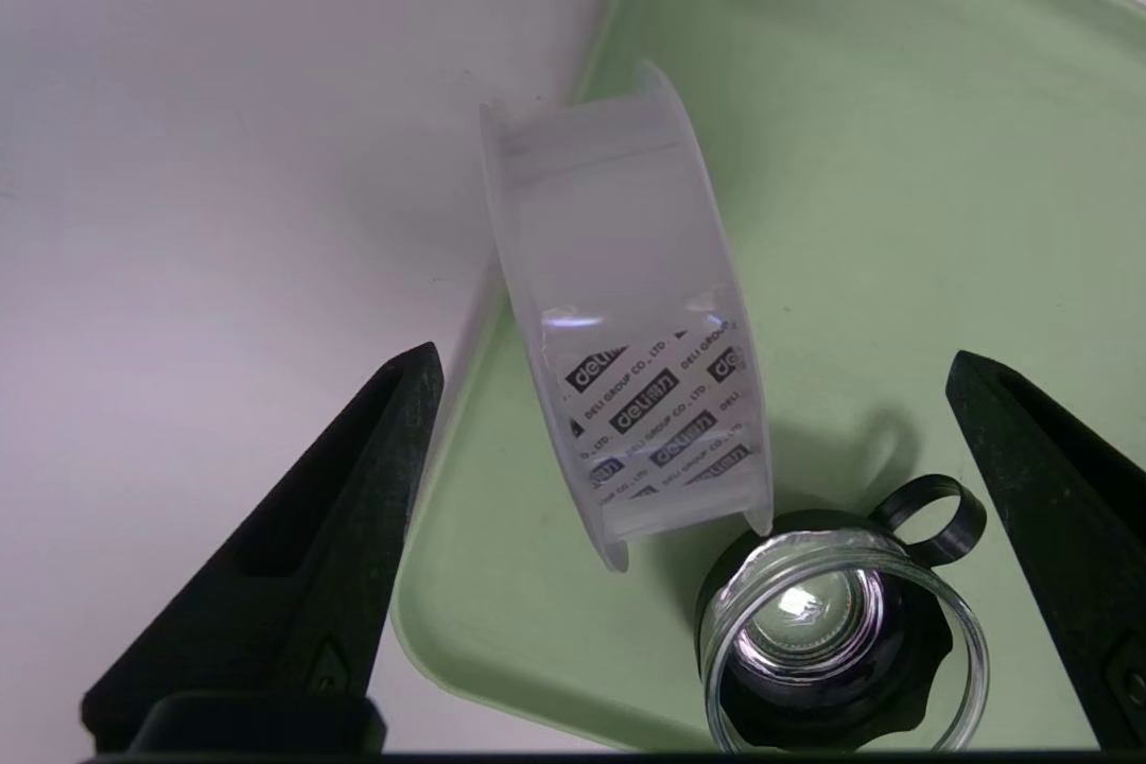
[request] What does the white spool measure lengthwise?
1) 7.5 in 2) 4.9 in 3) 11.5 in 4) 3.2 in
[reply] 4
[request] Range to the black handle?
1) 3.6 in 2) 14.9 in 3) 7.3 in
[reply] 3
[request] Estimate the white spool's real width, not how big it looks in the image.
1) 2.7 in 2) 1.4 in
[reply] 2
